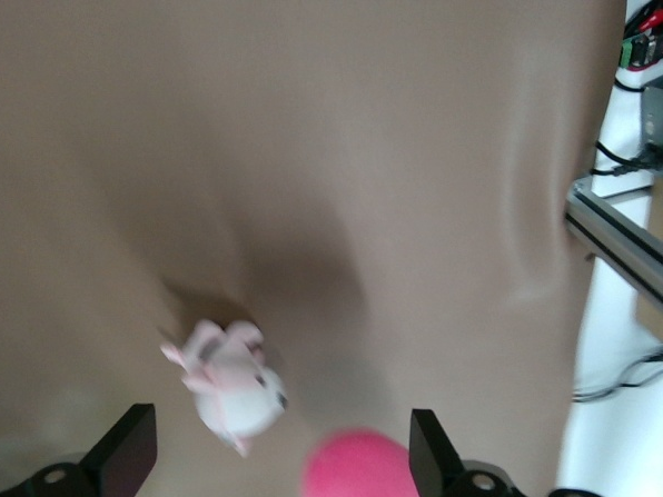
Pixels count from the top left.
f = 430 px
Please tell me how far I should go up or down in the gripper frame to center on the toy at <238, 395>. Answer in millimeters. down by 129 mm
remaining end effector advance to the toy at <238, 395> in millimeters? about 375 mm
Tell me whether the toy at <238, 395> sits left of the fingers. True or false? true
